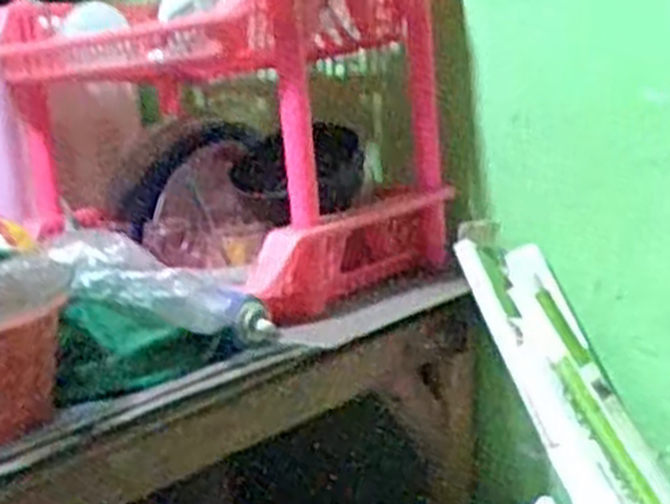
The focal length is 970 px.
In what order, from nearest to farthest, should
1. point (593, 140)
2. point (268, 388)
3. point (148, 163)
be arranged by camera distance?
1. point (268, 388)
2. point (593, 140)
3. point (148, 163)

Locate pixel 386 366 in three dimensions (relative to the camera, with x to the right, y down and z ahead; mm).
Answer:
(55, 120, 1032)

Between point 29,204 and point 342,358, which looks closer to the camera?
point 342,358

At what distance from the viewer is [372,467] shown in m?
1.065

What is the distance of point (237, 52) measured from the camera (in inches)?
35.38

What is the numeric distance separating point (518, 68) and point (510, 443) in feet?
1.523

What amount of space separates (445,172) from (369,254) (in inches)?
5.70

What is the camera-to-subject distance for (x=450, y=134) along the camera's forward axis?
3.620 feet

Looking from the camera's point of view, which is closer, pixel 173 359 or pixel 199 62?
pixel 173 359

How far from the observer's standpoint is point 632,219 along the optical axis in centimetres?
103.0

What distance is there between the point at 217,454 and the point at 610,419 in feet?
1.287

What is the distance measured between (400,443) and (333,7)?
478mm

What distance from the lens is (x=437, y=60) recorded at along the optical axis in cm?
108.6

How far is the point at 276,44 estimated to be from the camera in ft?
2.944

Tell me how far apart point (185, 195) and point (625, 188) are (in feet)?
1.554

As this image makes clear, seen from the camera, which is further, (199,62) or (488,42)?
(488,42)

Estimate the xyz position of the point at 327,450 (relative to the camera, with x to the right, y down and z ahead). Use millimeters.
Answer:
(-8, 205, 1013)

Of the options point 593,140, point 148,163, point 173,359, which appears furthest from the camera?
point 148,163

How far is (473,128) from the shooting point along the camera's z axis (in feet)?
3.593

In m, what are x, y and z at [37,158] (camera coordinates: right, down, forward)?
(-0.348, -0.110, 1.130)

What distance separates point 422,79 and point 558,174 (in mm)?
184

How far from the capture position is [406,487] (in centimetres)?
110.9

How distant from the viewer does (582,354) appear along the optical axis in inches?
38.57
